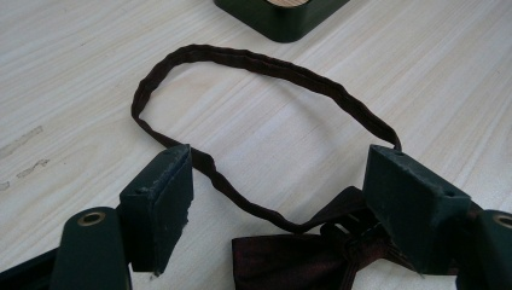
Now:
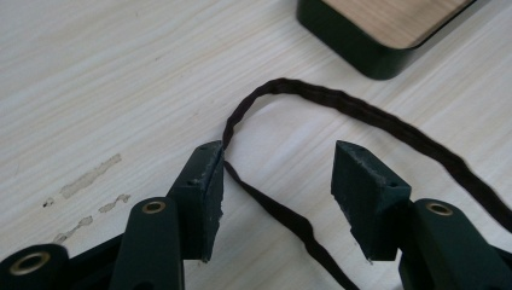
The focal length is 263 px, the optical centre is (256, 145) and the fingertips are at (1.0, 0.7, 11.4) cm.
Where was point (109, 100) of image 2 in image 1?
[34, 82]
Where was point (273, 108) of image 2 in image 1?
[189, 73]
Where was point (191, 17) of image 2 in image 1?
[117, 8]
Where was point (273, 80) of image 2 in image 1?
[184, 46]
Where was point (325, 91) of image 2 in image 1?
[232, 52]
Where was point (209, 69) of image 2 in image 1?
[131, 48]
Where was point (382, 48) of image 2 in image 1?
[278, 9]
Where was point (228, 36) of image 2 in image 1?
[151, 21]
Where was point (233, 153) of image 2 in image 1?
[150, 114]
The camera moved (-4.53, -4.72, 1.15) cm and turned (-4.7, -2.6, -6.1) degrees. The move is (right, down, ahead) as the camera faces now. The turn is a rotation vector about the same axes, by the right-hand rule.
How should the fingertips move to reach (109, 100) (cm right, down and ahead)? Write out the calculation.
In image 1: (34, 82)
Lens distortion: small
Corrected for the turn = (34, 82) rotated by (4.7, 2.6, 6.1) degrees = (57, 39)
Parallax in y = 39 - 100 = -61 px
Pixels from centre = 39 - 145 = -106 px
Depth = (focal length · move down - pixels from centre · move ahead) / parallax = (263 · (-4.72) - (-106) · 1.15) / (-61) = (-1241.36 - (-121.9)) / (-61) = -1119.46 / (-61) = 18.4 cm
Right of the camera = (x - centre x) · depth / focal length = (109 - 256) · 18.4 / 263 = -10.3 cm
Down from the camera = (y - centre y) · depth / focal length = (100 - 145) · 18.4 / 263 = -3.1 cm
From the fingertips = (right, down, depth) - fingertips = (-10.3, -3.1, 18.4) - (1.0, 0.7, 11.4) = (-11.3, -3.8, 7.0) cm
Between the fingers? no
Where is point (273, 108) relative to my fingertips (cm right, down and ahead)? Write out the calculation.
In image 1: (189, 73)
Lens distortion: small
Corrected for the turn = (189, 73) rotated by (4.7, 2.6, 6.1) degrees = (209, 44)
Parallax in x = 209 - 273 = -64 px
Pixels from centre = 209 - 256 = -47 px
Depth = (focal length · move right - pixels from centre · move ahead) / parallax = (263 · (-4.53) - (-47) · 1.15) / (-64) = (-1191.39 - (-54.05)) / (-64) = -1137.34 / (-64) = 17.8 cm
Right of the camera = (x - centre x) · depth / focal length = (273 - 256) · 17.8 / 263 = 1.2 cm
Down from the camera = (y - centre y) · depth / focal length = (108 - 145) · 17.8 / 263 = -2.5 cm
From the fingertips = (right, down, depth) - fingertips = (1.2, -2.5, 17.8) - (1.0, 0.7, 11.4) = (0.2, -3.2, 6.4) cm
Between the fingers? no
